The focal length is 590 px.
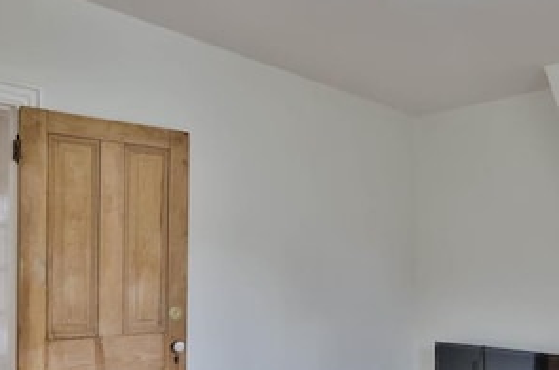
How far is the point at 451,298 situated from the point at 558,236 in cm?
105

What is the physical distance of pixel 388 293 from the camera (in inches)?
186

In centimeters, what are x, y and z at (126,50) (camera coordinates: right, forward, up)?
(-78, 345, 69)

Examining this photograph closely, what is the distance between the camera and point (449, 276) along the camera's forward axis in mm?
4682

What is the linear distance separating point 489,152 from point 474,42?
1.34 metres

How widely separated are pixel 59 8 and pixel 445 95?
260 centimetres

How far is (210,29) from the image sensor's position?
3557mm

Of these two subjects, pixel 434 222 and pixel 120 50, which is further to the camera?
pixel 434 222

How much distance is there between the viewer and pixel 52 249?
306cm

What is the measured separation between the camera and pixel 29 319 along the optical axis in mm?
2955

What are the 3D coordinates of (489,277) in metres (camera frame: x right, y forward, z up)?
(1.65, 4.39, -0.73)

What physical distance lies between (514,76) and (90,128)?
264 centimetres

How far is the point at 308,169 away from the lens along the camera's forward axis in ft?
14.0

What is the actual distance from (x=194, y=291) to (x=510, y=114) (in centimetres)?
266

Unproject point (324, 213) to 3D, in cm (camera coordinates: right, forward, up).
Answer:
(34, 432, -22)

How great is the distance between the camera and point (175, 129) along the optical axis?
3572 mm

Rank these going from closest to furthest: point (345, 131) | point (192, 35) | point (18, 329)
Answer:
point (18, 329)
point (192, 35)
point (345, 131)

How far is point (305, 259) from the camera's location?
4145mm

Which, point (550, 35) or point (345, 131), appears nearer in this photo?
point (550, 35)

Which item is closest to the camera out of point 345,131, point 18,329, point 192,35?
point 18,329

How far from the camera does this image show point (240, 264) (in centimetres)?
378

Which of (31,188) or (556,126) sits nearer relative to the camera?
(31,188)

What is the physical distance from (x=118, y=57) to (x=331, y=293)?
2077 millimetres
